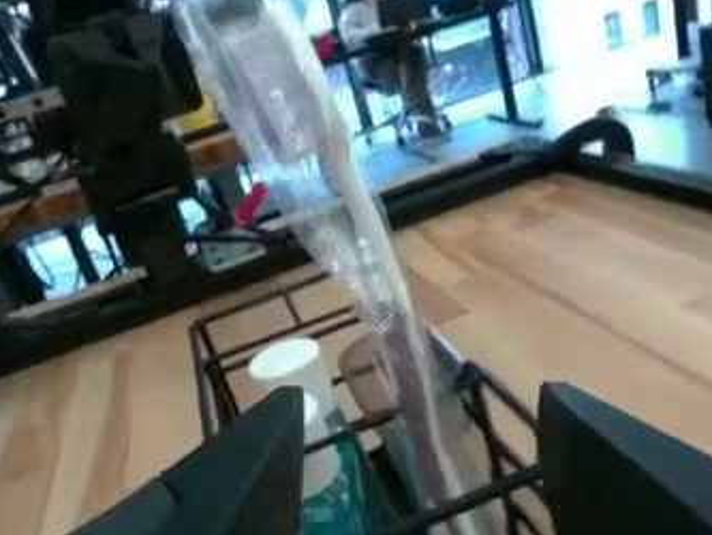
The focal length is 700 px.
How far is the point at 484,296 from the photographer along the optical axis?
446mm

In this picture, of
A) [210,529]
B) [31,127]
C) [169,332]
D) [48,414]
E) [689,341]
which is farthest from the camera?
[169,332]

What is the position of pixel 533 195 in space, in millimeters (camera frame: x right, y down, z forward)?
(153, -61, 598)

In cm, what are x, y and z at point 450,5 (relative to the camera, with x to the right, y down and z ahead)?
(57.5, -158.8, 428.6)

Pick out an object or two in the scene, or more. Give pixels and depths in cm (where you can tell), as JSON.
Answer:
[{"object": "clear wrapper", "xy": [332, 202]}, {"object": "white cap", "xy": [321, 484], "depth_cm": 18.1}]

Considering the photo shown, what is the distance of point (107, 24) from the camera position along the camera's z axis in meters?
0.386

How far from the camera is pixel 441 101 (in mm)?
4628

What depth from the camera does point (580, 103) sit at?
4.073m

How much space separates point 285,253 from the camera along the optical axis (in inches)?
23.51

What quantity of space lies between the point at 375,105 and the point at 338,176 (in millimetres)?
4341

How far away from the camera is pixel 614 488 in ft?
0.257

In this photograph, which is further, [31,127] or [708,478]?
[31,127]

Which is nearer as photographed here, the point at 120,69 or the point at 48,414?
the point at 120,69

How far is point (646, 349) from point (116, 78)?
0.307 metres

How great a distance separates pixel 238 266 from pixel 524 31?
4.733 meters

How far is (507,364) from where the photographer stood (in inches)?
14.21

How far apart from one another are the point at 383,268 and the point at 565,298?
0.292 metres

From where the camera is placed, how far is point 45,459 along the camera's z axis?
0.412 metres
